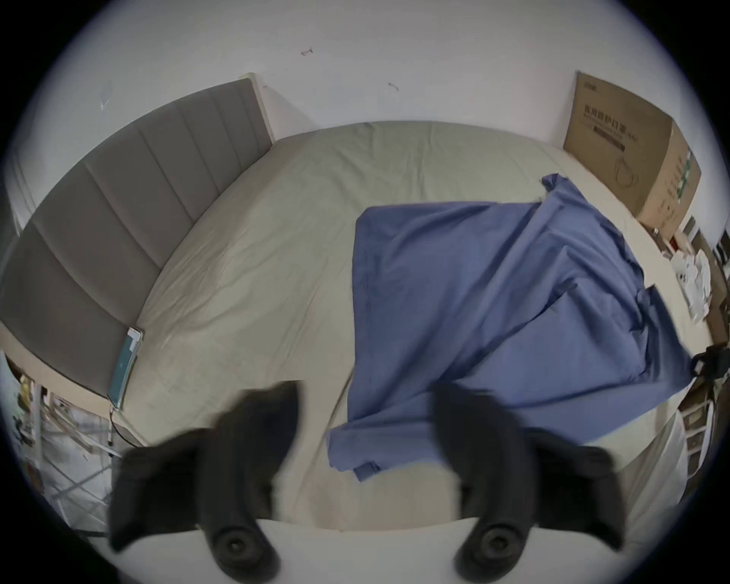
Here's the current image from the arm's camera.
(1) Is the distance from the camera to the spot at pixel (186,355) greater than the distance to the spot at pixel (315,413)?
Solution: yep
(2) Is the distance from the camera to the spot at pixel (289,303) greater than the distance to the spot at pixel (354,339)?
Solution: yep
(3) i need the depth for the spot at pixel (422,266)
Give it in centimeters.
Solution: That's 26.1 centimeters.
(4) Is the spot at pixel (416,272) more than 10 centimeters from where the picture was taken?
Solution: yep
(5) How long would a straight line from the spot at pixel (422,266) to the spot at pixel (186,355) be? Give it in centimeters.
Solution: roughly 34.5 centimeters
